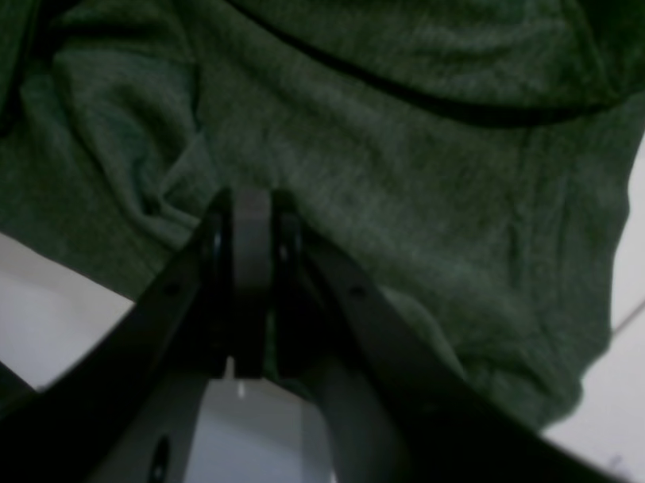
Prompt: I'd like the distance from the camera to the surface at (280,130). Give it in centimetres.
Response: ~15cm.

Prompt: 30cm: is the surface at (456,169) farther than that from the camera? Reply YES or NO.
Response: NO.

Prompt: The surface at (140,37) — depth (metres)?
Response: ~0.15m.

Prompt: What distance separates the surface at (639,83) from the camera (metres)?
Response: ~0.14m.

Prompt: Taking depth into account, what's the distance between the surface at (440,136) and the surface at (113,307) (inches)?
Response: ~5in.

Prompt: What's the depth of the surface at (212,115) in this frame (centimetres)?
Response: ~15cm.

